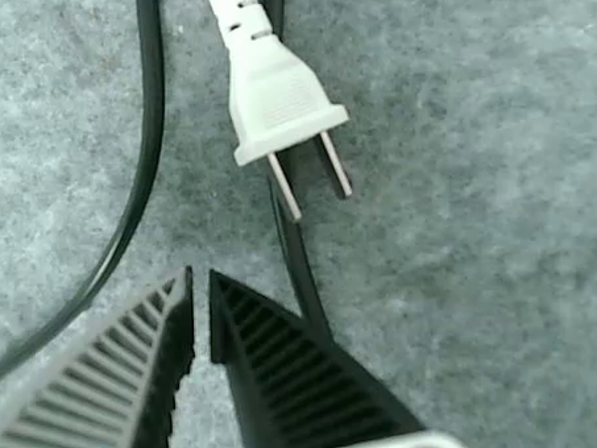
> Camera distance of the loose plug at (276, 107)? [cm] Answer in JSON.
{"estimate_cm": 10}
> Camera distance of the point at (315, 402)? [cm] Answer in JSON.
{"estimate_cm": 8}
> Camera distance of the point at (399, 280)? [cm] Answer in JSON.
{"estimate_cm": 12}
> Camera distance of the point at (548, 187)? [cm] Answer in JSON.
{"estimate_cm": 12}
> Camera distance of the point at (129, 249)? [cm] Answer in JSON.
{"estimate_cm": 12}
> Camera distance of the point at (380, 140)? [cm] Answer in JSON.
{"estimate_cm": 12}
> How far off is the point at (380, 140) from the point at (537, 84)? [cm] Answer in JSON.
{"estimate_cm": 3}
